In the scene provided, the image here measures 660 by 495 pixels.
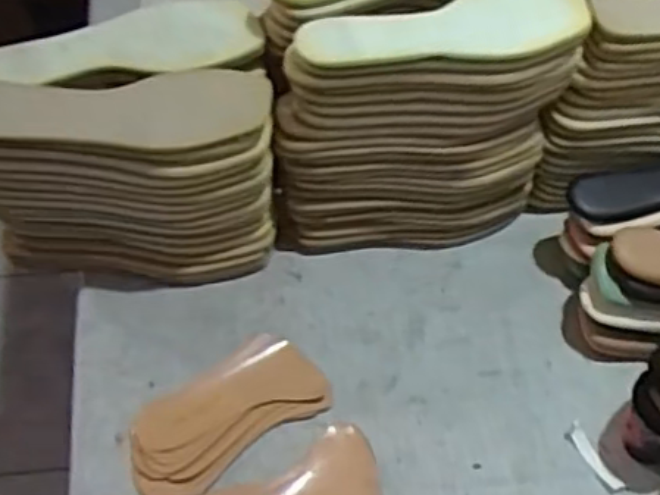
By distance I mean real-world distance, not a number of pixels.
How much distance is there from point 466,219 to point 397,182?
0.091 metres

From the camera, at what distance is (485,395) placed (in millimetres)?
772

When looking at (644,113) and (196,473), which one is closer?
(196,473)

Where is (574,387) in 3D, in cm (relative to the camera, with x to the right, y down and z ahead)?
(21.7, 12.4, 77.4)

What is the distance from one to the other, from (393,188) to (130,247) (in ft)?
0.788

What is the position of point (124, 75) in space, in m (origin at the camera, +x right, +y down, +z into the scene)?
(-0.167, -0.139, 0.702)

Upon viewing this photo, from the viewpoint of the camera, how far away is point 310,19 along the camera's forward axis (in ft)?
2.299

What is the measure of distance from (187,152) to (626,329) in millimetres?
414

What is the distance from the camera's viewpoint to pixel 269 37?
73.0cm

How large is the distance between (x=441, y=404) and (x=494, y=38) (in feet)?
1.030

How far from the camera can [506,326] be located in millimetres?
810

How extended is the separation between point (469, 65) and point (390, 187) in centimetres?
14.8

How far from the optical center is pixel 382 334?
80.0 centimetres

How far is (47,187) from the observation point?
69.3cm

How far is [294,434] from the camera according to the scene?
2.364 feet

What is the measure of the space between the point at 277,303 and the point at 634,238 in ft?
1.067

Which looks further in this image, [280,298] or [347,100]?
[280,298]

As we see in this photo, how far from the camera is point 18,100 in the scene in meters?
0.680

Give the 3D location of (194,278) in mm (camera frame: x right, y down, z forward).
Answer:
(-123, 28, 793)

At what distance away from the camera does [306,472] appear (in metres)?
0.696

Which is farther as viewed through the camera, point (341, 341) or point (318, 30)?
point (341, 341)
